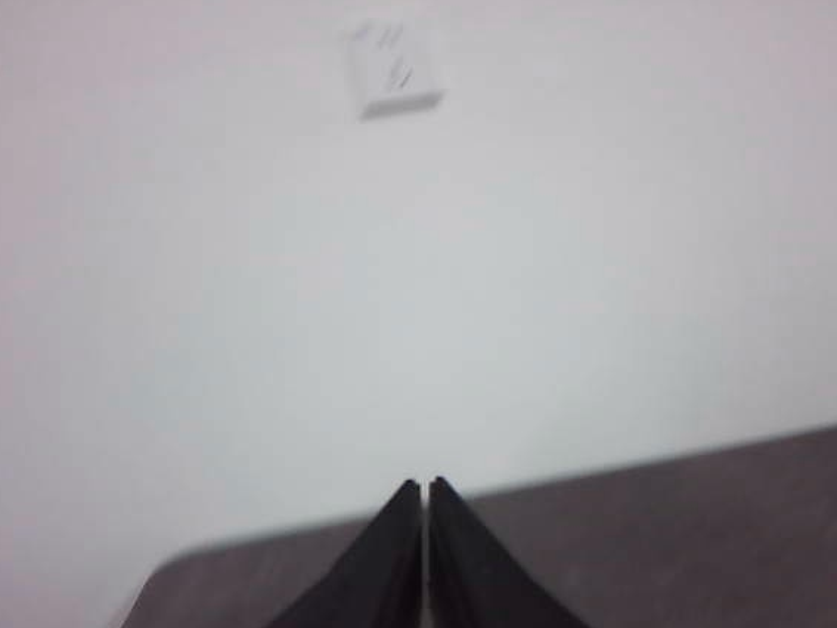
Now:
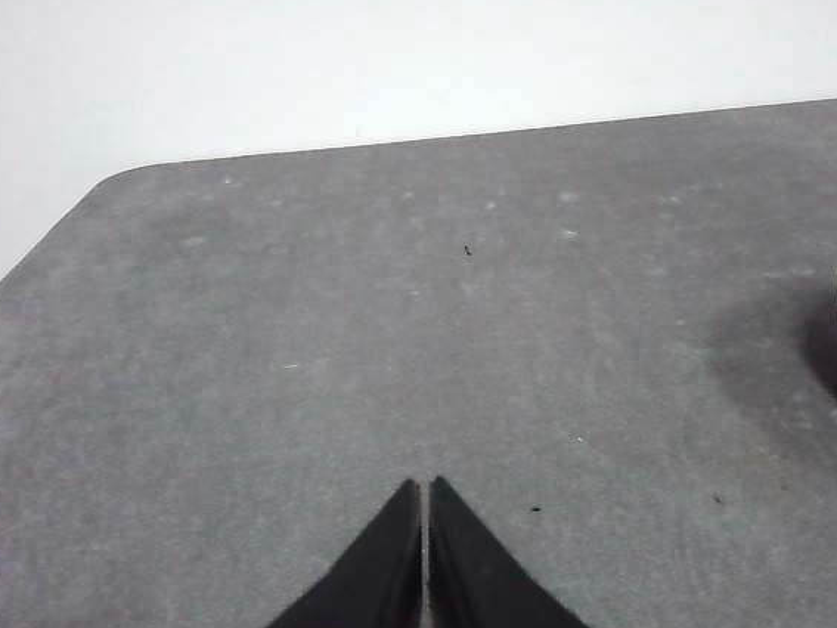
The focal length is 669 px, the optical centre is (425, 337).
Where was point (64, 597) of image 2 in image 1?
out of view
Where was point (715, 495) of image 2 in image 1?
out of view
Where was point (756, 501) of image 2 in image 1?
out of view
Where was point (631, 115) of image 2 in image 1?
[605, 471]
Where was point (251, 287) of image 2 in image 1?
out of view
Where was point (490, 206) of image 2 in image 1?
hidden
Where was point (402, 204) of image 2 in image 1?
hidden
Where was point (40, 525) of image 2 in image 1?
out of view
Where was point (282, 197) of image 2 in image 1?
hidden
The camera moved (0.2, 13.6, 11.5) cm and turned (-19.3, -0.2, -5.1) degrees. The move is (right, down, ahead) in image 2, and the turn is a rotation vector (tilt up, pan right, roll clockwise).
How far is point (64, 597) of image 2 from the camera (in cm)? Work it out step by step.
Match in image 1: out of view, so can't triangulate
Estimated depth ≈ 25.5 cm
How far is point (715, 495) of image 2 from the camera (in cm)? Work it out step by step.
Match in image 1: out of view, so can't triangulate
Estimated depth ≈ 27.2 cm
